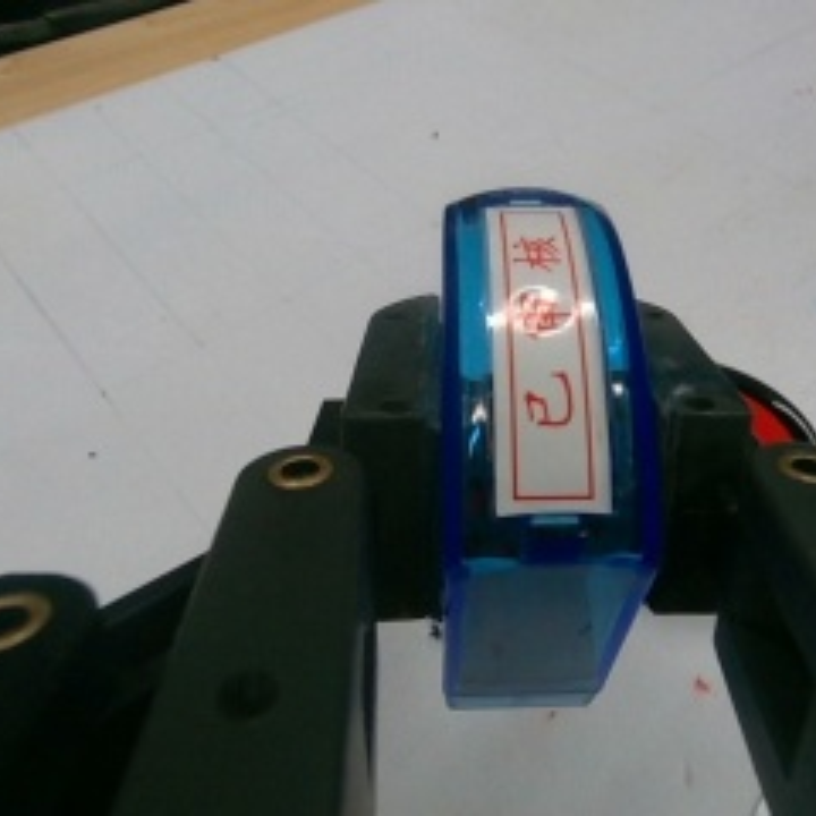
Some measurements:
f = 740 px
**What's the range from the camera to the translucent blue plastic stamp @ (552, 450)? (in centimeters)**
8.5

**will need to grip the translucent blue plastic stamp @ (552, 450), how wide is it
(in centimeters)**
2.5

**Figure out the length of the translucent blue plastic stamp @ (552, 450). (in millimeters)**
75

